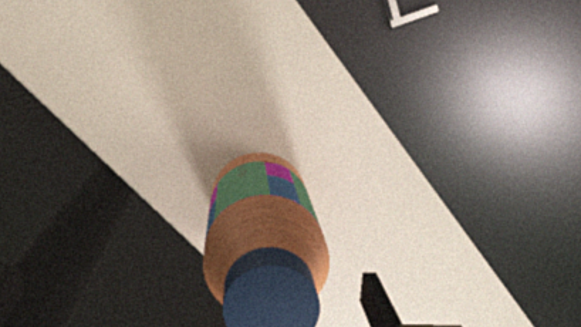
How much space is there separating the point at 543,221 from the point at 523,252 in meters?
0.018

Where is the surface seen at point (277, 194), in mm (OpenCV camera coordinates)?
(-5, 11, 207)

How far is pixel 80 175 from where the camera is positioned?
44.90 inches

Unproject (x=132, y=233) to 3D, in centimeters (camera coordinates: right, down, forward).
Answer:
(-34.6, 15.4, 118.8)

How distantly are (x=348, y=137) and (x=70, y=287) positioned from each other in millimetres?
452

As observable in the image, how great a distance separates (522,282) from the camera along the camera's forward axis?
29.3 cm

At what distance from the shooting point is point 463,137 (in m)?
0.268

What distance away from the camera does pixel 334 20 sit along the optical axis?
9.72 inches

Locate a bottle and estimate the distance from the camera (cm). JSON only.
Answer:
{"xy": [264, 248], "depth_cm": 17.9}

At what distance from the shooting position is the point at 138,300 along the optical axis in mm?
1235

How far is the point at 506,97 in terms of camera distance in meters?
0.264

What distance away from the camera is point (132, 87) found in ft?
0.808

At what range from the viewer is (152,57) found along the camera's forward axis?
9.59 inches
